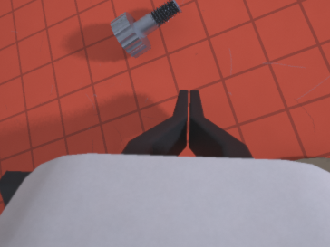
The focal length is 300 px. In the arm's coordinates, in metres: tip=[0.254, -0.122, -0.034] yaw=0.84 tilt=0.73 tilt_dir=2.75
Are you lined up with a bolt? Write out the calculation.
Bolt: at (142, 27)
Going straight down, the gripper lands at: (196, 109)
Error right in the image ≈ -0.026 m
Error up in the image ≈ 0.042 m
Image right, in the arm's axes = (cos(yaw), sin(yaw)) = (cos(0.84), sin(0.84)) = (0.667, 0.745)
Image up, in the arm's axes = (-sin(yaw), cos(yaw)) = (-0.745, 0.667)
Move = error right × image right + error up × image up = -0.026 × (0.667, 0.745) + 0.042 × (-0.745, 0.667) = (-0.049, 0.009) m
Goal = tip + move = (0.254, -0.122) + (-0.049, 0.009) = (0.205, -0.113) m
Length of the move = √((-0.049)² + 0.009²) = 0.050 m
Lined up (within 0.02 m)? 0.050 ≥ 0.02, so no
